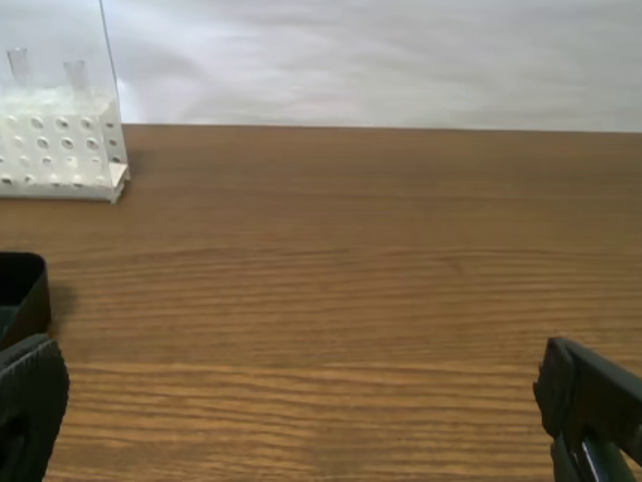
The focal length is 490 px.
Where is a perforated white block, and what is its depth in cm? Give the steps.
Position in the image: (30, 144)
Edge pixels: (11, 196), (12, 93)
Apparent span = √((12 - 11)² + (196 - 93)²) = 103 px
True span ≈ 9.6 cm
Distance = focal length · true span / apparent span = 490 · 9.6 / 103 = 45.7 cm
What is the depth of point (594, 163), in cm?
56.4
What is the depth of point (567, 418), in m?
0.083
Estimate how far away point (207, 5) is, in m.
0.546
